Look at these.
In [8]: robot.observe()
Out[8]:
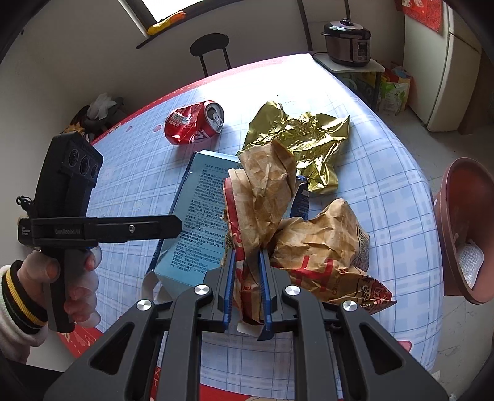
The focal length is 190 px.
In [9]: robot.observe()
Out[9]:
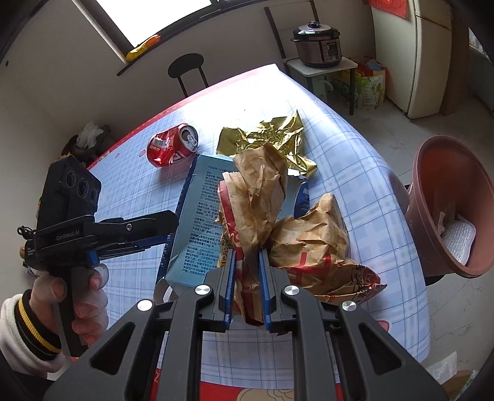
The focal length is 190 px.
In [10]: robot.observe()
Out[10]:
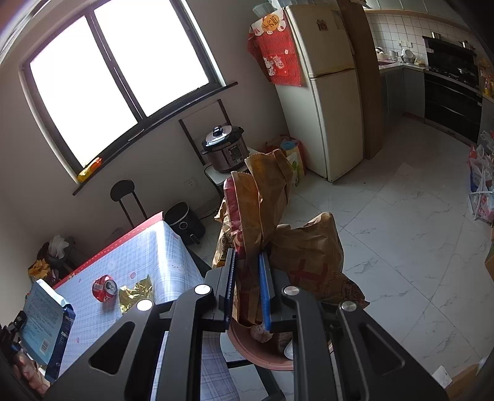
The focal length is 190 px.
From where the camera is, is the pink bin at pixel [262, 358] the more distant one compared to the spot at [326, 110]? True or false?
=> false
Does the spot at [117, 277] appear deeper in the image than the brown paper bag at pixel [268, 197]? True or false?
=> true
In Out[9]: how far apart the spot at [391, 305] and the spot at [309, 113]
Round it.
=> About 10 in, straight-line.
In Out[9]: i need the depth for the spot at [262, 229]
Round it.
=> That's 5 in.
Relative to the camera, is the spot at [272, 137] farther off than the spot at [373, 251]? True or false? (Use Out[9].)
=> true
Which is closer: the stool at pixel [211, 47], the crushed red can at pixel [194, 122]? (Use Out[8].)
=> Should be the crushed red can.
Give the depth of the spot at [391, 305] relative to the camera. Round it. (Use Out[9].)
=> It's 4 in away.
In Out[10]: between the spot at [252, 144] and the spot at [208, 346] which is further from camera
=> The farther one is the spot at [252, 144].
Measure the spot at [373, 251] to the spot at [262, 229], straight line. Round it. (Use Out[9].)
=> Estimated: 4 in.
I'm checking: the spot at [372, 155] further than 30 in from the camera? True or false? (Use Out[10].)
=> true
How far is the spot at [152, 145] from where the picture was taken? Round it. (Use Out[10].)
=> It's 49 in away.
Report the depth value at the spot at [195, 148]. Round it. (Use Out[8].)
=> The depth is 12 in.
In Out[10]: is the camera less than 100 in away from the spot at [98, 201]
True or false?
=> true
